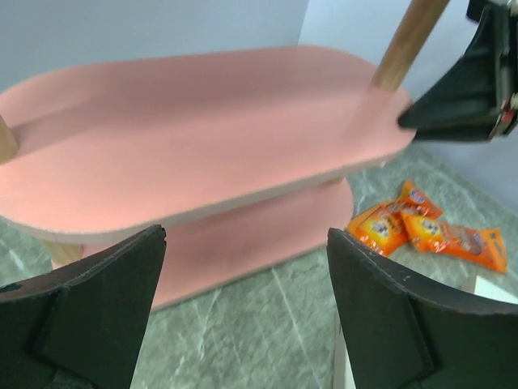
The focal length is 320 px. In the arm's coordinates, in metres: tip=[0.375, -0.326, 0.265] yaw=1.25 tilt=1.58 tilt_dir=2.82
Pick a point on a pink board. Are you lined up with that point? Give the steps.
Pink board: at (175, 141)
Where the gripper would land if lowered vertically: (213, 358)
Error right in the image: about -0.052 m
Error up in the image: about 0.107 m
Image right, in the arm's axes = (cos(yaw), sin(yaw)) = (cos(1.25), sin(1.25)) = (0.315, 0.949)
Image up, in the arm's axes = (-sin(yaw), cos(yaw)) = (-0.949, 0.315)
Move = error right * image right + error up * image up = -0.052 * (0.315, 0.949) + 0.107 * (-0.949, 0.315) = (-0.118, -0.016) m
New position = tip + move = (0.375, -0.326) + (-0.118, -0.016) = (0.257, -0.342) m
Distance to move = sqrt((-0.118)^2 + (-0.016)^2) = 0.119 m
Lined up (within 0.02 m)? 0.119 >= 0.02, so no
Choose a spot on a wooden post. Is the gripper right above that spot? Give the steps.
Wooden post: at (423, 14)
Where the gripper would land if lowered vertically: (213, 358)
Error right in the image: about 0.136 m
Error up in the image: about 0.205 m
Image right, in the arm's axes = (cos(yaw), sin(yaw)) = (cos(1.25), sin(1.25)) = (0.315, 0.949)
Image up, in the arm's axes = (-sin(yaw), cos(yaw)) = (-0.949, 0.315)
Move = error right * image right + error up * image up = 0.136 * (0.315, 0.949) + 0.205 * (-0.949, 0.315) = (-0.152, 0.194) m
New position = tip + move = (0.375, -0.326) + (-0.152, 0.194) = (0.223, -0.132) m
Distance to move = sqrt((-0.152)^2 + 0.194^2) = 0.246 m
Lined up (within 0.02 m)? 0.246 >= 0.02, so no
